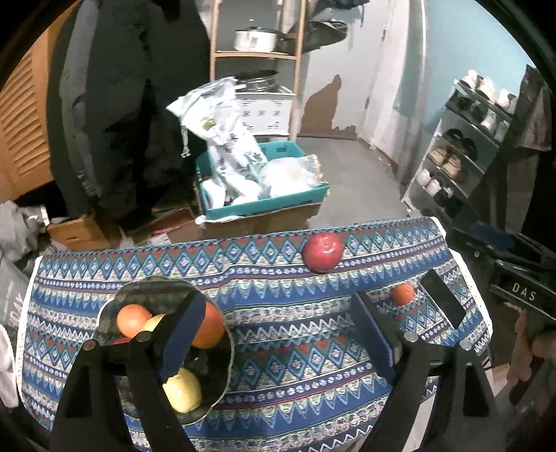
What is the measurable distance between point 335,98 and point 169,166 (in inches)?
58.48

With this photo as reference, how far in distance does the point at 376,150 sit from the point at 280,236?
166.4 cm

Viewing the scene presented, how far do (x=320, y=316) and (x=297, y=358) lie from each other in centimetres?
8.5

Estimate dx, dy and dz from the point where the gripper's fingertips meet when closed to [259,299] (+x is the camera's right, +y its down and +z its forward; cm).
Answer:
(-2.7, 7.0, 20.1)

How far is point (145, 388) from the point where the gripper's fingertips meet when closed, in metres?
0.097

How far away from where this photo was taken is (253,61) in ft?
2.382

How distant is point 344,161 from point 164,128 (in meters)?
1.307

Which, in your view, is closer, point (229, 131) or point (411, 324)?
point (411, 324)

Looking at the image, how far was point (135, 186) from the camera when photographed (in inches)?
19.55

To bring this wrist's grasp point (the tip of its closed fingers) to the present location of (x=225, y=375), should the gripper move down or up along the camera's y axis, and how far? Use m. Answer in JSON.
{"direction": "down", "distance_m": 0.147}

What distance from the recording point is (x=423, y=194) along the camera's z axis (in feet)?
3.482

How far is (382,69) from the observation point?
3.882 ft

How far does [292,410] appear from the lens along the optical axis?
0.732 feet

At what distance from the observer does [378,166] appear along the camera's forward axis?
4.876 ft

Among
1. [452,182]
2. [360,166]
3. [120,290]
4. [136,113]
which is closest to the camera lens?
[120,290]

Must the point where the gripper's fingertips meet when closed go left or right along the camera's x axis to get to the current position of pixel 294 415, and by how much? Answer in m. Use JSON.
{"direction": "right", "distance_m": 0.025}

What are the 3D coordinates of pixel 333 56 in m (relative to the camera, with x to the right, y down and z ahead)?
(0.417, -1.303, 1.117)

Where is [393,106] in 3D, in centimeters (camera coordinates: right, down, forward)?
(94.5, -103.3, 130.2)

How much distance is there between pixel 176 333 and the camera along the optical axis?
0.075 m

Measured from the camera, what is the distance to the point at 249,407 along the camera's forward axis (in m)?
0.224

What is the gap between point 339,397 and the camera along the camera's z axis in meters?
0.245

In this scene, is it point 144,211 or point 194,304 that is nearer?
point 194,304

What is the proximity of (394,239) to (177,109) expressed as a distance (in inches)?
23.15

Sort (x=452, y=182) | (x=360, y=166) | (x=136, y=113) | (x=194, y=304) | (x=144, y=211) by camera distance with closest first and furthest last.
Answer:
(x=194, y=304) → (x=136, y=113) → (x=144, y=211) → (x=452, y=182) → (x=360, y=166)

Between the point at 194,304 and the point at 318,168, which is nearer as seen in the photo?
the point at 194,304

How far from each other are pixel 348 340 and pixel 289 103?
0.716m

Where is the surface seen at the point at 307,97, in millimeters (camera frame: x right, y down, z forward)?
(235, -1046, 1370)
